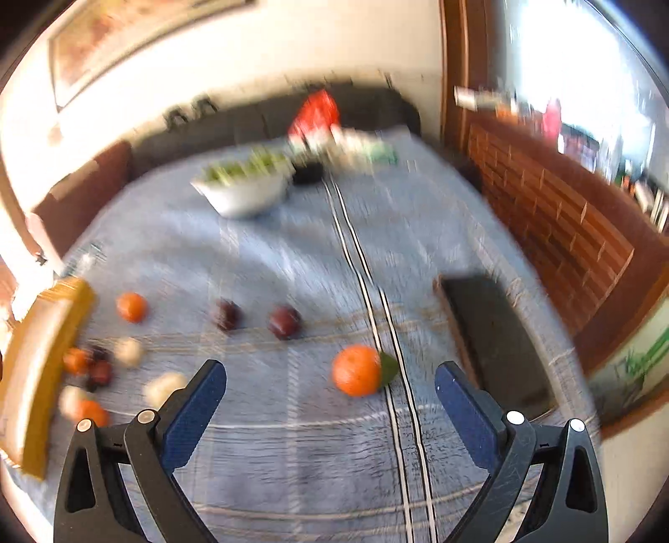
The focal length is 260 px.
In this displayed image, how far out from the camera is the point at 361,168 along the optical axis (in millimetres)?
435

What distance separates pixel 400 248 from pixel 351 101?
134.2cm

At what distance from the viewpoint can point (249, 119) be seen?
1.202m

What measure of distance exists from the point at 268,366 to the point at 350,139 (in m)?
0.470

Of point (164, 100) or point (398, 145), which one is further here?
point (164, 100)

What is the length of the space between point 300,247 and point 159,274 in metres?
0.194

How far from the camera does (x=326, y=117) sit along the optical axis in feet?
2.801

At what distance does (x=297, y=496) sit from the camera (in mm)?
124

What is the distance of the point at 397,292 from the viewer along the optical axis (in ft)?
0.763

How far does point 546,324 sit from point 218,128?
1662mm

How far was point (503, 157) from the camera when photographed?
2.474 feet

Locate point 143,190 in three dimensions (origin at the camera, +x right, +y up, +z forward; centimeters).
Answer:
(-53.4, 28.1, 55.0)

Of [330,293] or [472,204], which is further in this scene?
[472,204]

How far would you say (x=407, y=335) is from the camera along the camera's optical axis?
7.91 inches

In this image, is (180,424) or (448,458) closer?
(180,424)

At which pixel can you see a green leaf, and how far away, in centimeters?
(389, 369), 17.3 centimeters

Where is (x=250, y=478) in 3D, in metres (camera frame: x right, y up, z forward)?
(-0.054, -0.129, 0.133)

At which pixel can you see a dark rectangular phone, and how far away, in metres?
[494, 334], 0.184 metres

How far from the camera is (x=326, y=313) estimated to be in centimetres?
22.9
